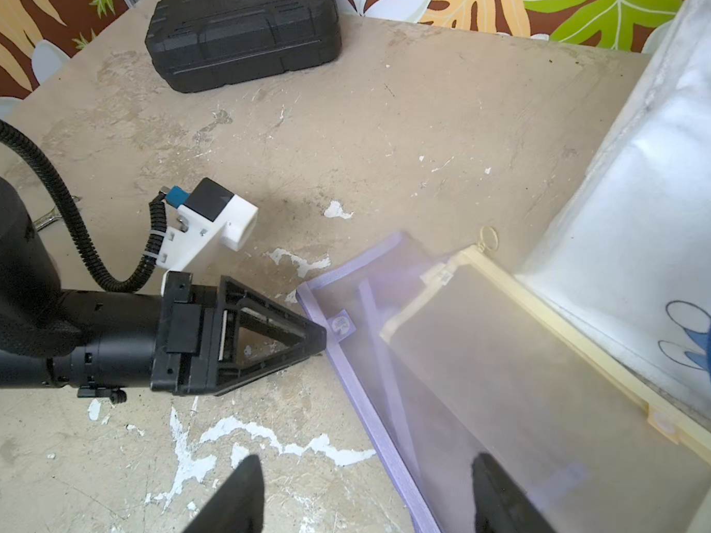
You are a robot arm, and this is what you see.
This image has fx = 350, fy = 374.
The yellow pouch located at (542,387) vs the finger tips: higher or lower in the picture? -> The yellow pouch located at (542,387) is higher in the picture.
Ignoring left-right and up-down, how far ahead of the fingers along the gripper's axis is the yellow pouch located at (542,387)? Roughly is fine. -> 5 in or so.
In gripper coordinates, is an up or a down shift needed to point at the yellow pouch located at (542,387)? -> Move the gripper down.
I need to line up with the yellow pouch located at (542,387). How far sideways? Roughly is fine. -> About 5 in right, I think.
